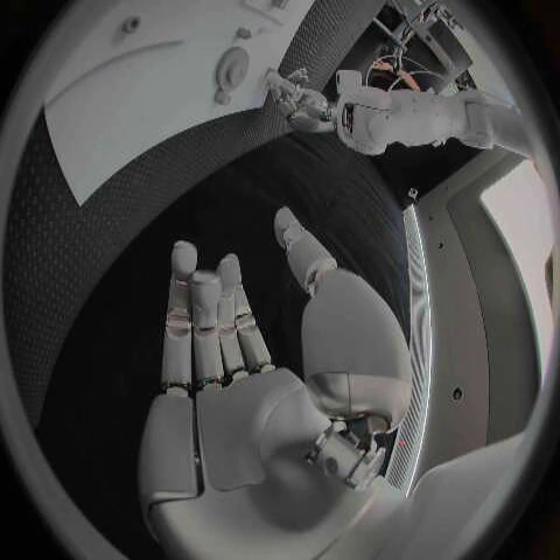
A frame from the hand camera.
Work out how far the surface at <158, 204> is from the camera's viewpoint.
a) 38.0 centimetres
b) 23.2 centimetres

b

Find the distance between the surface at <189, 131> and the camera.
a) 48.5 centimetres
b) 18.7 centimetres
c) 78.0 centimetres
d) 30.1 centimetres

b

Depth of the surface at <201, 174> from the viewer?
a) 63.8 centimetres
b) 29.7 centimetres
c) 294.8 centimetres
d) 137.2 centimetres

b

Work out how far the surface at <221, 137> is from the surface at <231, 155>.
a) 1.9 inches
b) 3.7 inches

b

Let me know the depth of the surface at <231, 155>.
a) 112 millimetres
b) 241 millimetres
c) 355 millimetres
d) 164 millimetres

c

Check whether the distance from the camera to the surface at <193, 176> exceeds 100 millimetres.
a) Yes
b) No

a

